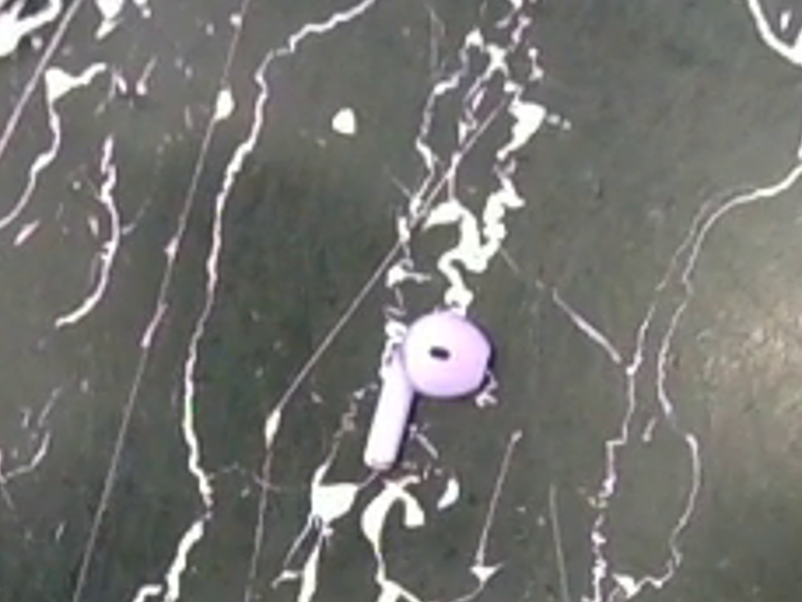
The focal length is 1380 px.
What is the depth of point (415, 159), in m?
0.27
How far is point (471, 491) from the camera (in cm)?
26.3
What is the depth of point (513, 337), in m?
0.26
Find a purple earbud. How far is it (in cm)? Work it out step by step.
Location: (443, 362)
Opposite edges: (369, 434), (475, 327)
Apparent size = sqrt((475 - 369)**2 + (434 - 327)**2) = 151 px
True size ~ 3.0 cm
Distance from the camera = focal length * true size / apparent size = 1380 * 3.0 / 151 = 27.4 cm
